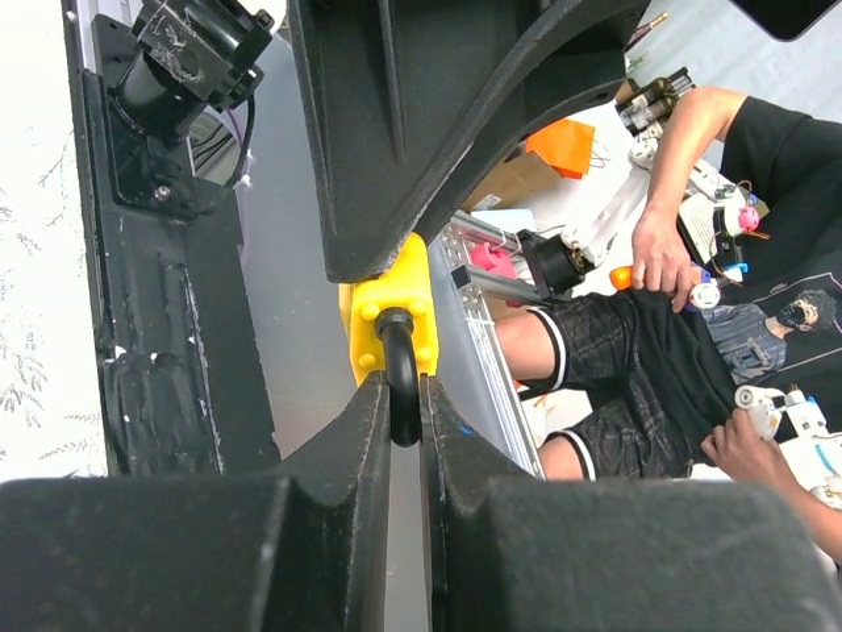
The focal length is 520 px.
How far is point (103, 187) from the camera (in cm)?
39.9
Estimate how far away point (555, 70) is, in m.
0.18
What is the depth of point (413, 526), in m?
0.51
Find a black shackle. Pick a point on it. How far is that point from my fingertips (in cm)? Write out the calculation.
Where the fingertips would meet: pixel (405, 383), depth: about 14.9 cm
Black shackle: pixel (400, 362), depth: about 13.1 cm
Ahead = object depth - fingertip depth = 13.1 - 14.9 = -1.8 cm
Right of the fingertips: about -0.1 cm
Down from the fingertips: about -0.7 cm
Distance = sqrt(ahead^2 + right^2 + down^2) = sqrt((-1.8)^2 + (-0.1)^2 + (-0.7)^2) = 1.9 cm
